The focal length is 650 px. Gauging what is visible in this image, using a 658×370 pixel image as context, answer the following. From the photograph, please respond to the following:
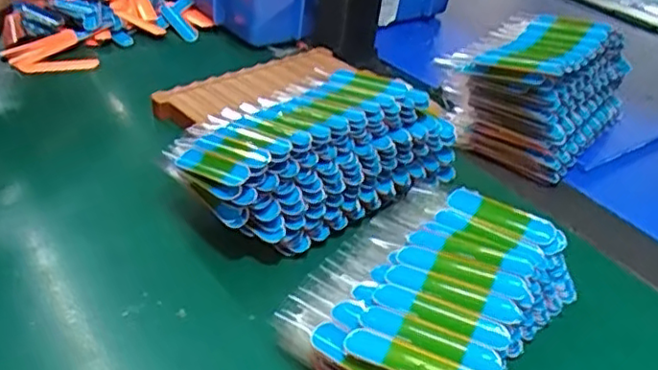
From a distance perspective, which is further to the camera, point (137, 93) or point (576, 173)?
point (137, 93)

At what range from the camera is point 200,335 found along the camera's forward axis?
1.051 ft

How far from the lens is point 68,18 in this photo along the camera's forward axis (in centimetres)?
57.6

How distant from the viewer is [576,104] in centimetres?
48.0

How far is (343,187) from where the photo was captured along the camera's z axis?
0.382m

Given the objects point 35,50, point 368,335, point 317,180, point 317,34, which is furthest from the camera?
point 317,34

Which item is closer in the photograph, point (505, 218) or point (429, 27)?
point (505, 218)

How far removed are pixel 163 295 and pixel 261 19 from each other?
0.333m

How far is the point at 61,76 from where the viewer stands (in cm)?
53.6

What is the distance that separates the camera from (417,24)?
72.5 centimetres

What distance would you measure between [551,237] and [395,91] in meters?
0.139

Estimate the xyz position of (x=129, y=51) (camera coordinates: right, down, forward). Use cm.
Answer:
(-18.2, -12.1, 58.4)

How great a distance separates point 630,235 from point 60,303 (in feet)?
1.153

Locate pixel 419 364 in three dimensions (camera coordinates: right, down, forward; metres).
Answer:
(0.038, 0.076, 0.272)

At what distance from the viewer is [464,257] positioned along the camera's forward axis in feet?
1.087

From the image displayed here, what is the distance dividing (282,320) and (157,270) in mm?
90

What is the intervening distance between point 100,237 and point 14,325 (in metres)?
0.069

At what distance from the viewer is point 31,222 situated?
0.371 metres

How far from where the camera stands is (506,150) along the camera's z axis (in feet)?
1.564

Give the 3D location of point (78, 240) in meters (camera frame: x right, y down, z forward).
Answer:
(-0.141, 0.031, 0.360)

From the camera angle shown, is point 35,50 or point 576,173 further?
point 35,50

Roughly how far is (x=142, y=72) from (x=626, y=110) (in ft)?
1.402

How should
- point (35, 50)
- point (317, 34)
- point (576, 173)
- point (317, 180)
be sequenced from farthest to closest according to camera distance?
point (317, 34), point (35, 50), point (576, 173), point (317, 180)
